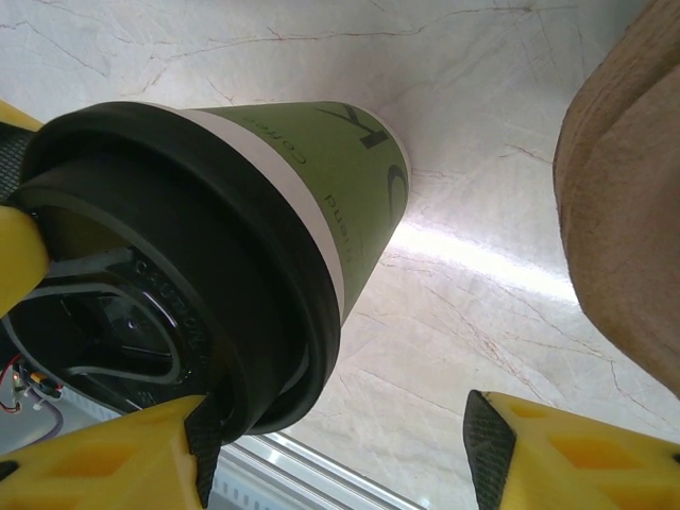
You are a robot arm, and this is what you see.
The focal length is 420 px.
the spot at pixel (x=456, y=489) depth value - 25.1 cm
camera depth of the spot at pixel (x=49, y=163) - 9.1 cm
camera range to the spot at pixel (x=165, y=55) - 20.4 cm
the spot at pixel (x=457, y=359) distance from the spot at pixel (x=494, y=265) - 5.7 cm
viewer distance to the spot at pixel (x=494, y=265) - 18.0 cm
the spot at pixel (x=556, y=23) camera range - 13.5 cm
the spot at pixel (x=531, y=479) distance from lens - 6.2 cm
